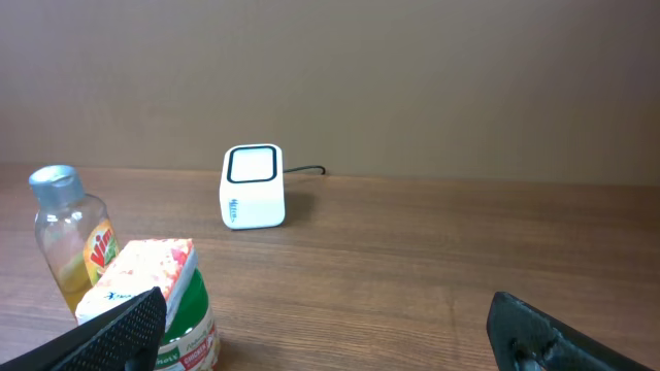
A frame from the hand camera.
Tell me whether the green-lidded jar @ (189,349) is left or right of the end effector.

left

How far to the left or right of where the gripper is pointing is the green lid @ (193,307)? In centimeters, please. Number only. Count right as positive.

-10.0

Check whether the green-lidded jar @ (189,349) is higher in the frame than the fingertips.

no

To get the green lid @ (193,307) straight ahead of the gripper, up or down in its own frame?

down

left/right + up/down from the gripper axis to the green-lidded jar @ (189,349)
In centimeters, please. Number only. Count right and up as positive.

[-10.2, -14.1]

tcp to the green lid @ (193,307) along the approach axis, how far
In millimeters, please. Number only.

114

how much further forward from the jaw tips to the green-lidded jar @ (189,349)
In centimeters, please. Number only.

9.9

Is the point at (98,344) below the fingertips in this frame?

yes

